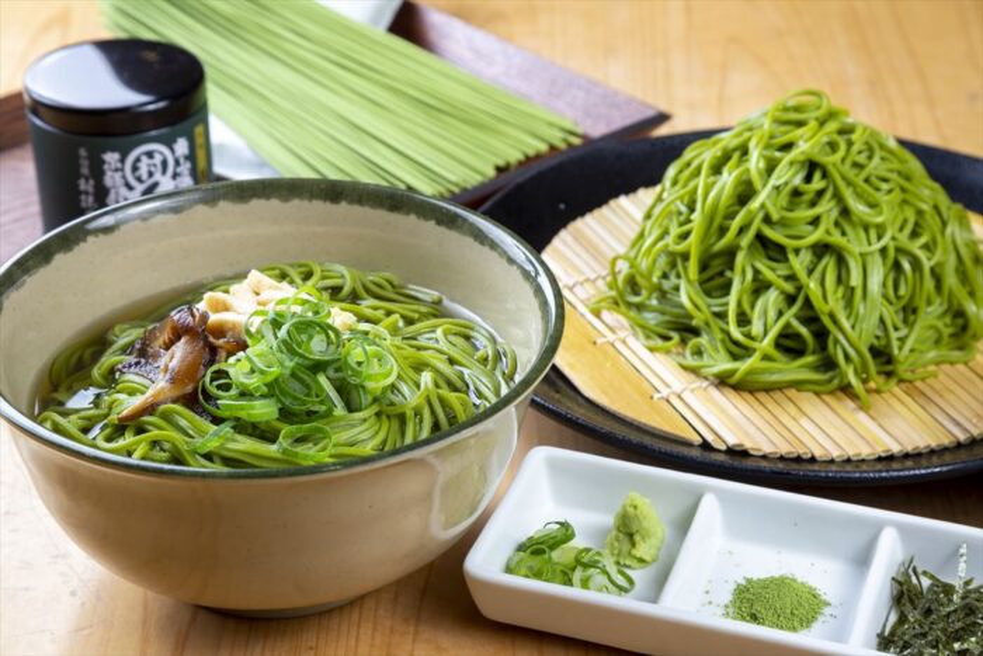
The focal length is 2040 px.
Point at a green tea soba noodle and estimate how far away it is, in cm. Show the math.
Pixel: (278, 372)
Opposite edges: (42, 398), (510, 351)
Apparent size = √((510 − 42)² + (398 − 351)²) = 470 px
Actual size ≈ 13.3 cm
Depth = focal length × actual size / apparent size = 2040 × 13.3 / 470 = 57.7 cm
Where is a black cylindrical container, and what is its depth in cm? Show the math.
Pixel: (115, 124)
Opposite edges: (35, 162), (204, 82)
Apparent size = √((204 − 35)² + (162 − 82)²) = 187 px
Actual size ≈ 6.9 cm
Depth = focal length × actual size / apparent size = 2040 × 6.9 / 187 = 75.3 cm
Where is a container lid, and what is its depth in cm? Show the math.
Pixel: (114, 87)
Opposite edges: (24, 90), (204, 83)
Apparent size = √((204 − 24)² + (90 − 83)²) = 180 px
Actual size ≈ 6.6 cm
Depth = focal length × actual size / apparent size = 2040 × 6.6 / 180 = 74.8 cm
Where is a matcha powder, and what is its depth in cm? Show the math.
Pixel: (777, 603)
Opposite edges: (729, 601), (829, 604)
Apparent size = √((829 − 729)² + (604 − 601)²) = 100 px
Actual size ≈ 2.9 cm
Depth = focal length × actual size / apparent size = 2040 × 2.9 / 100 = 59.2 cm
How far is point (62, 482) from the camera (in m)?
0.54
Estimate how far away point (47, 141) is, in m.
0.75
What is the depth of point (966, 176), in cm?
78.4
